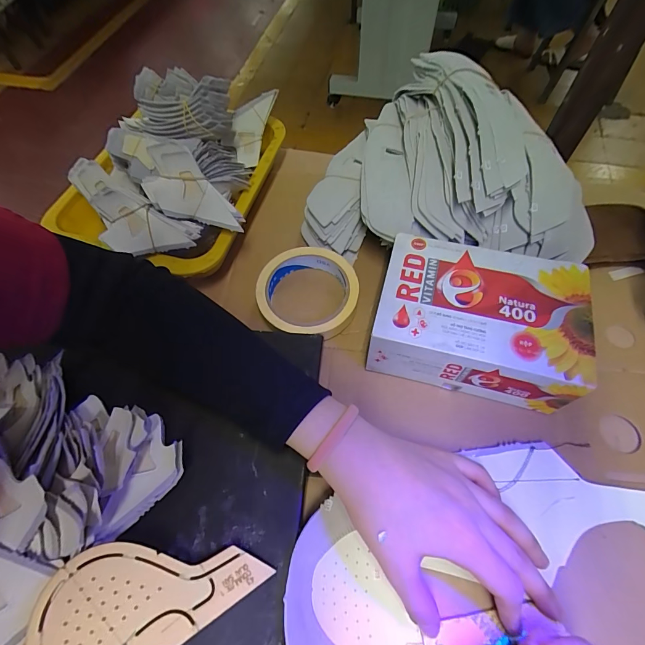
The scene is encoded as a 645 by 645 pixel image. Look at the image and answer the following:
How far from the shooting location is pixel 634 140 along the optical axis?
4.818 ft

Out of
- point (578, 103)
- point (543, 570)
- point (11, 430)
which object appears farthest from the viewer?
point (578, 103)

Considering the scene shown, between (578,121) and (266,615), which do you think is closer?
(266,615)

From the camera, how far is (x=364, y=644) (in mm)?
230

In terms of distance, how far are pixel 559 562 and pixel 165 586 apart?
10.50 inches

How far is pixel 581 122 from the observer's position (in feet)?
1.234

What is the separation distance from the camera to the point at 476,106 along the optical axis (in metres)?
0.293

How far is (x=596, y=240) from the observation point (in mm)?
352

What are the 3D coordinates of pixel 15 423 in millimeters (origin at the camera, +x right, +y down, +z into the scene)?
(-238, 78, 272)

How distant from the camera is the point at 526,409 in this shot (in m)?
0.293

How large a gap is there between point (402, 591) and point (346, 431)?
101 millimetres

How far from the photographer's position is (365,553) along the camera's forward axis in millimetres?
254

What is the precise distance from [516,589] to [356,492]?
0.363 ft

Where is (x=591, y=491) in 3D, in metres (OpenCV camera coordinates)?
(0.202, 0.127, 0.264)

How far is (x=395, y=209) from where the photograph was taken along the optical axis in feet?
1.068

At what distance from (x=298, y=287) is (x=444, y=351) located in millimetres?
170

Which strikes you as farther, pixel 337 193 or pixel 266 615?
pixel 337 193

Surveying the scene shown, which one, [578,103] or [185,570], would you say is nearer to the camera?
[185,570]

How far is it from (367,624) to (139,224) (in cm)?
36.0

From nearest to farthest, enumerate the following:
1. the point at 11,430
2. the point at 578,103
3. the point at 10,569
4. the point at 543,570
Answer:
the point at 10,569, the point at 543,570, the point at 11,430, the point at 578,103

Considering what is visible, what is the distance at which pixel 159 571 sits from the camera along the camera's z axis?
225mm

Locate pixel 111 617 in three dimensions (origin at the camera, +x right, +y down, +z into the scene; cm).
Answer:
(-12.9, 18.0, 21.4)
